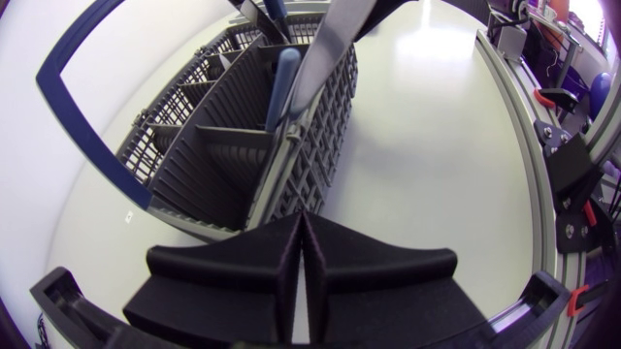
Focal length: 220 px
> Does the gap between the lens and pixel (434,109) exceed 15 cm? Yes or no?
yes
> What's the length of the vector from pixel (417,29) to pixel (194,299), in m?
approx. 0.530 m
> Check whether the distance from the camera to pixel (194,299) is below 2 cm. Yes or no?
no
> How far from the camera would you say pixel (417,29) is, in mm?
approx. 368 mm
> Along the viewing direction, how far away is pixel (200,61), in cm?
approx. 20.1 cm
